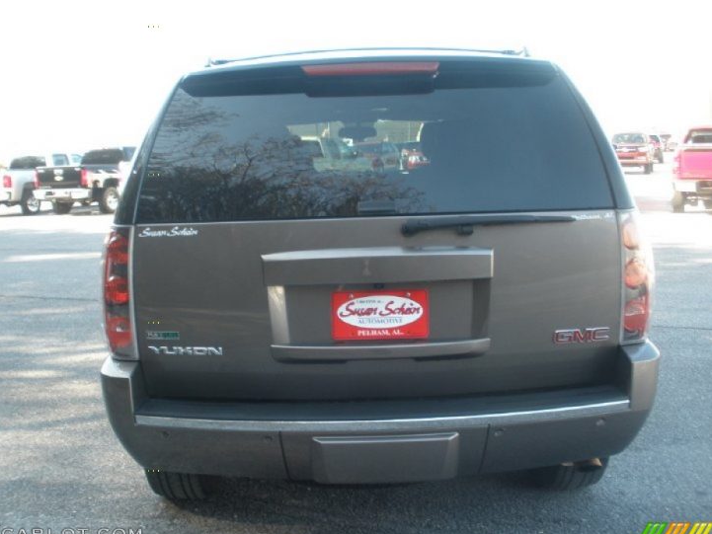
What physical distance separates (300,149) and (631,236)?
134 cm

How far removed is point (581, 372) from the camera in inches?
133

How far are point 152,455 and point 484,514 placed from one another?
1555mm

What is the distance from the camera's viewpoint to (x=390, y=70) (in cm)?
335

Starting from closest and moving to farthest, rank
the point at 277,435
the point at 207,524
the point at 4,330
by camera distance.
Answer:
the point at 277,435 → the point at 207,524 → the point at 4,330

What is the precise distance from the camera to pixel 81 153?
1152 inches

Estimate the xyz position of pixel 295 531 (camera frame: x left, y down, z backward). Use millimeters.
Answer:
(265, 1166, -3755)

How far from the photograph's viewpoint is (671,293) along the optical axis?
920 centimetres

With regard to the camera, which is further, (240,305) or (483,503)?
(483,503)

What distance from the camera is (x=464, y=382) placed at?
3.30 meters

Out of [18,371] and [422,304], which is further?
[18,371]

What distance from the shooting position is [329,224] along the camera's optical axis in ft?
10.5

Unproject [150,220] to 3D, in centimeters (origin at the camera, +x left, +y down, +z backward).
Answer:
(80, -18, -331)

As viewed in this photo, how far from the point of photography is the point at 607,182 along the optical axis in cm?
337

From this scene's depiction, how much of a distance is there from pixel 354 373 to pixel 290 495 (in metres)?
1.19

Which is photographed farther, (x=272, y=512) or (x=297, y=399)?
(x=272, y=512)

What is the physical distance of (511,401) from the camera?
128 inches

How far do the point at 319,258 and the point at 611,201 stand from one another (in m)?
1.17

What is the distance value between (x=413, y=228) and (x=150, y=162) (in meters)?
1.08

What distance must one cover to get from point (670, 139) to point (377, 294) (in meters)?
63.6

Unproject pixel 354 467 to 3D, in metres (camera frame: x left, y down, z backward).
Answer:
(0.01, 0.73, -3.12)

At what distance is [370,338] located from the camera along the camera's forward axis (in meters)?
3.24

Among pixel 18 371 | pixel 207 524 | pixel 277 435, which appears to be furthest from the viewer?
pixel 18 371
